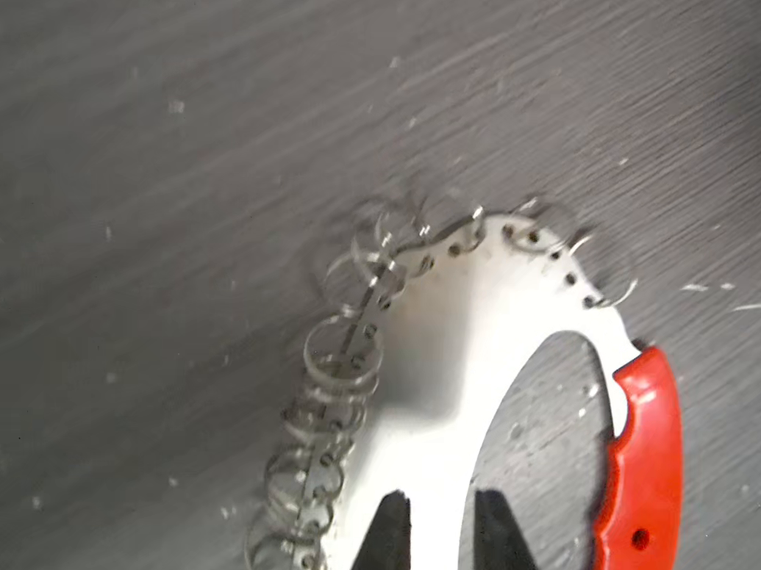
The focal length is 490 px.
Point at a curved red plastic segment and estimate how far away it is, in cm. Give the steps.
Location: (638, 522)
Edges: (596, 519), (678, 531)
Size in the image = sqrt((678 - 596)^2 + (531 - 519)^2) = 83 px
Actual size: about 2.9 cm
Distance from the camera = focal length * actual size / size in the image = 490 * 2.9 / 83 = 17.1 cm
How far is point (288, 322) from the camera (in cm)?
15.3
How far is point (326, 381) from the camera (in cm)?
15.4
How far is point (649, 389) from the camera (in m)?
0.17
